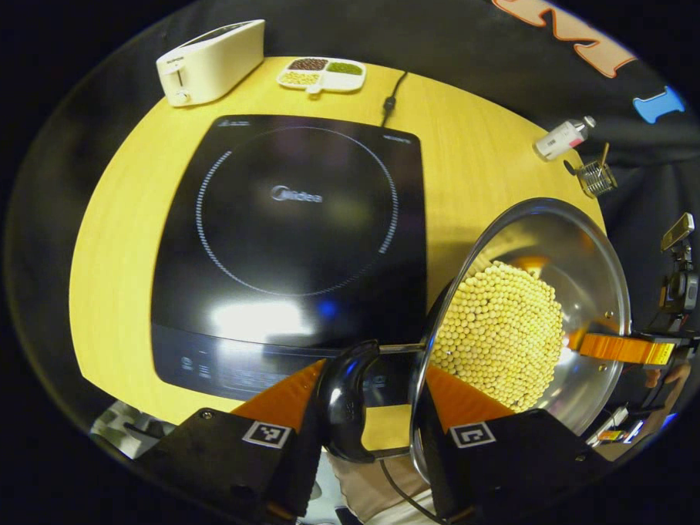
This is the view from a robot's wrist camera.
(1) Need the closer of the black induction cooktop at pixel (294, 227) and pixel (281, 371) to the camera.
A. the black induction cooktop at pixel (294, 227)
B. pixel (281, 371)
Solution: B. pixel (281, 371)
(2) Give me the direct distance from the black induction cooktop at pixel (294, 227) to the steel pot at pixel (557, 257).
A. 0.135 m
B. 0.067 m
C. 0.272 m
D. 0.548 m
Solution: C. 0.272 m
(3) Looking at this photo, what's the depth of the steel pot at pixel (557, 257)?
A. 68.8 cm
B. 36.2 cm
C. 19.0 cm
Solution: C. 19.0 cm
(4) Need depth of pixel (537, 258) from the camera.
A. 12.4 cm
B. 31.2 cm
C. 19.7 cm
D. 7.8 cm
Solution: C. 19.7 cm
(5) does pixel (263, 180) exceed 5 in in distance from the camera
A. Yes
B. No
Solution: A. Yes
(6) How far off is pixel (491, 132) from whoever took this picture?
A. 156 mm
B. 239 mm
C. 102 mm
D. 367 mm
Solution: D. 367 mm
